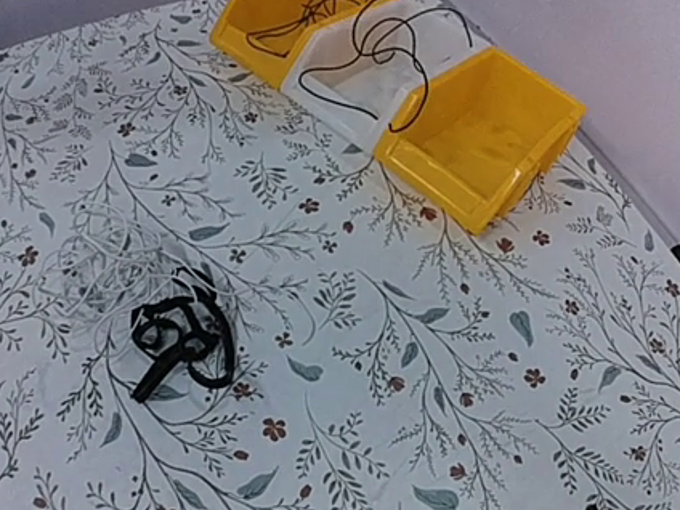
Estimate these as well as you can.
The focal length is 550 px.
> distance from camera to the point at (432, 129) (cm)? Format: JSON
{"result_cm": 52.1}
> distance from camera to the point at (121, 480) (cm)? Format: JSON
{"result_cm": 32.6}
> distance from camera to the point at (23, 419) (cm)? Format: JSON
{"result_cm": 33.9}
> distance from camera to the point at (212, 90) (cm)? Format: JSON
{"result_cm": 55.1}
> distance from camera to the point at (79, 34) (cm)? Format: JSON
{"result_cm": 60.1}
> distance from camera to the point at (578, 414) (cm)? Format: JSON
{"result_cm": 38.1}
